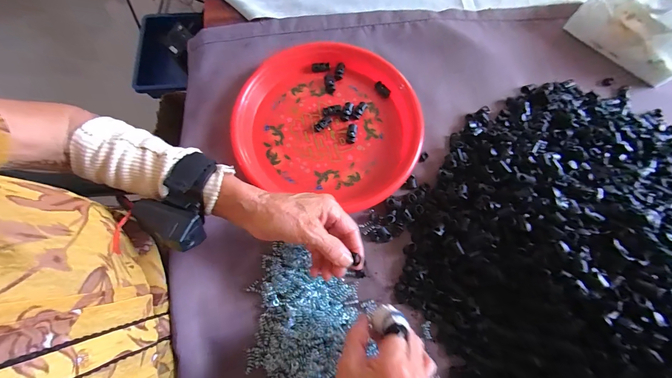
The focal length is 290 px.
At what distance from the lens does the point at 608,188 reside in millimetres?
332

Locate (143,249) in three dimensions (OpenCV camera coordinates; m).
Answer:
(-0.212, 0.066, 0.315)

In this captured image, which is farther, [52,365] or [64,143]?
[64,143]

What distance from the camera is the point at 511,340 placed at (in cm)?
31.0

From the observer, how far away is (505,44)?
46.2cm

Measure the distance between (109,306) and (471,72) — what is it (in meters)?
0.528

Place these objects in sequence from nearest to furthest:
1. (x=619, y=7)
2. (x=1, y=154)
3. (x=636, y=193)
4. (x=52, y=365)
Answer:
1. (x=52, y=365)
2. (x=1, y=154)
3. (x=636, y=193)
4. (x=619, y=7)

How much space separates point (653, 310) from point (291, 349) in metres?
0.353

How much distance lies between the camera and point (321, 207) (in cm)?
28.8

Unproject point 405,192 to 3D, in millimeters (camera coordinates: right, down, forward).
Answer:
(96, 5, 392)

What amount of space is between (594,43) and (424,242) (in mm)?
430

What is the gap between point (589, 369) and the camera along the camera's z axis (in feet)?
0.909

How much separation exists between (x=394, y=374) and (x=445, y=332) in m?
0.143

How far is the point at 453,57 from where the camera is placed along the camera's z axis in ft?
1.486

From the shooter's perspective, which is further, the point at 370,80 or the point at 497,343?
the point at 370,80

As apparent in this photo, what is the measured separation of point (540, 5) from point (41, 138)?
709mm

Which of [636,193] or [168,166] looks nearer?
[168,166]

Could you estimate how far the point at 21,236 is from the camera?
188 mm

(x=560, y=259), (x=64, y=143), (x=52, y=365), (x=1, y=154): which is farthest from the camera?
(x=560, y=259)

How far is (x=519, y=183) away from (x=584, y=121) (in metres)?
0.166

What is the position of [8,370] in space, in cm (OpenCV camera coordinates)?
(-18.2, 10.1, 15.9)

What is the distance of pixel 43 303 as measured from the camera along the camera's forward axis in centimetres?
18.8

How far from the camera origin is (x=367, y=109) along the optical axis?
0.422m
